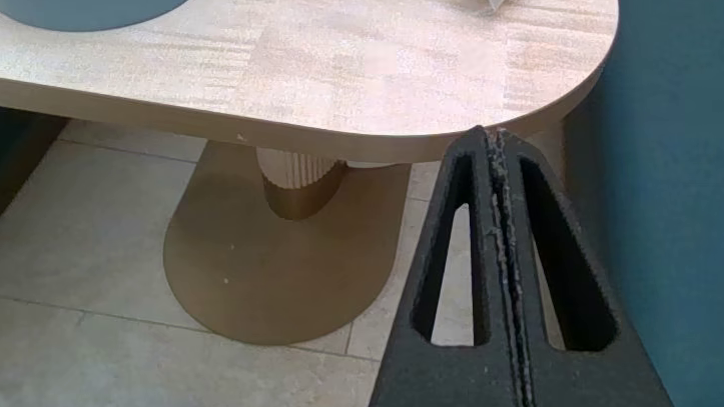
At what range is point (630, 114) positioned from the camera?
2.440ft

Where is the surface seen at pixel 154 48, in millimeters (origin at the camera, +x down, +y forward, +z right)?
(-79, 337, -104)

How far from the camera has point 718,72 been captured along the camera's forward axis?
31.11 inches

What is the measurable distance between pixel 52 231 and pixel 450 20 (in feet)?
3.143

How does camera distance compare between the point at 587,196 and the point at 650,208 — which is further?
the point at 587,196

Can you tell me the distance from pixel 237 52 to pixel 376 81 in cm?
7.3

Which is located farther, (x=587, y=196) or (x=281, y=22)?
(x=587, y=196)

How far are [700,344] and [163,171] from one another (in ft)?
3.070

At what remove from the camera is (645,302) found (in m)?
0.602

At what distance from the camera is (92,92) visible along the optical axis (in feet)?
1.035

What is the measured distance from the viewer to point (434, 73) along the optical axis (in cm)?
33.3

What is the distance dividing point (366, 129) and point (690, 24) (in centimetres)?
74.1

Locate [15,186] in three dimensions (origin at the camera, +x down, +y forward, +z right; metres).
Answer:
(-0.030, 1.138, -0.572)

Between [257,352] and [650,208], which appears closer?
[650,208]

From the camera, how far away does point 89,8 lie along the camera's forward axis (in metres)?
0.332

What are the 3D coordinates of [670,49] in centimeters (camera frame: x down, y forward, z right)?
(-20.6, 81.6, 41.1)

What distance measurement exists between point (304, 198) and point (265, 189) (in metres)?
0.074

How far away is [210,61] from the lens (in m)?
0.332

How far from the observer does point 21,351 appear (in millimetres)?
1003

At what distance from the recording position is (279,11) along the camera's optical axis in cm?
36.0

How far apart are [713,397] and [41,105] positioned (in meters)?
0.556

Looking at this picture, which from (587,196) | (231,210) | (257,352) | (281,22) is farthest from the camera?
(231,210)

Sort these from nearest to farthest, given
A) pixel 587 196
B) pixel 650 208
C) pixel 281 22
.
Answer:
pixel 281 22, pixel 650 208, pixel 587 196
